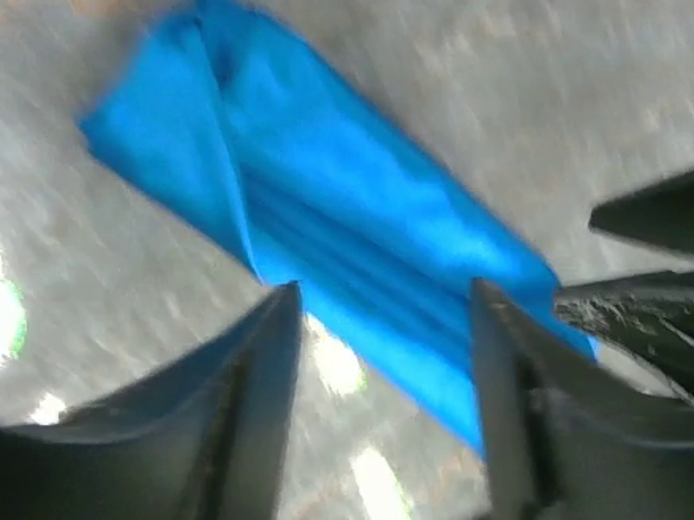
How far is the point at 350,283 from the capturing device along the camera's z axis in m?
0.269

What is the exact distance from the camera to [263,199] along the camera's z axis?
0.808 ft

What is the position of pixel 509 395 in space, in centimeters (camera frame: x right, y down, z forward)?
(2.7, 2.2, 10.1)

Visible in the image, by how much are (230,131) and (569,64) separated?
18.3 centimetres

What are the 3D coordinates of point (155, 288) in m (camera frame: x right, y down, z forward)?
(-0.076, 0.011, 0.255)

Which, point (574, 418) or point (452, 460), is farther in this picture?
point (452, 460)

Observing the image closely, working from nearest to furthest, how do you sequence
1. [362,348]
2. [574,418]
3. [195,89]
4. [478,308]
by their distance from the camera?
1. [574,418]
2. [478,308]
3. [195,89]
4. [362,348]

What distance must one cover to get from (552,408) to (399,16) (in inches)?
8.84

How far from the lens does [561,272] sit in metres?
0.334

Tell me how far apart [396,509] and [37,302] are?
0.202m

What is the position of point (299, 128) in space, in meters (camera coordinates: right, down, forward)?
(-0.018, -0.051, 0.242)

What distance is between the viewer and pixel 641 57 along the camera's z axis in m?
0.320

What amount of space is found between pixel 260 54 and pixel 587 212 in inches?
7.92

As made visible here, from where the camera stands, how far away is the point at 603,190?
33.1cm

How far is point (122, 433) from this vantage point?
6.5 centimetres

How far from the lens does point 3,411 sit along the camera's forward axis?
0.806ft

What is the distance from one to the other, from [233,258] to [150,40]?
0.094 meters

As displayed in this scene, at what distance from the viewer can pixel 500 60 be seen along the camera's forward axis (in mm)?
289

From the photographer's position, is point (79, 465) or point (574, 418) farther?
point (574, 418)

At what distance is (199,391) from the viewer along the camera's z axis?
87 millimetres

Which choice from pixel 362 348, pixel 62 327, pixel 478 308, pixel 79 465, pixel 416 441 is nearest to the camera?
pixel 79 465

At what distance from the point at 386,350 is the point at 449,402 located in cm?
4.5

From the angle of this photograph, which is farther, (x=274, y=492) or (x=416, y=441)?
(x=416, y=441)
